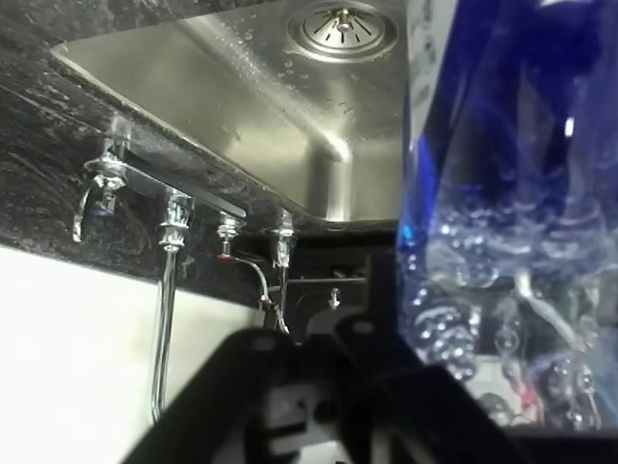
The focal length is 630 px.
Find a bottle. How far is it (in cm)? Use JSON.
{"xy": [561, 41], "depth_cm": 13.1}
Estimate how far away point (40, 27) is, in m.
0.398
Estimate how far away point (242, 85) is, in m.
0.693
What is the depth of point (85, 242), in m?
0.628
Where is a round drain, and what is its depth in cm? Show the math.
Pixel: (343, 33)
Endpoints: (289, 31), (395, 31)
Apparent size = 395 - 289 = 106 px
True size ≈ 11.1 cm
Depth = focal length · true size / apparent size = 630 · 11.1 / 106 = 66.0 cm
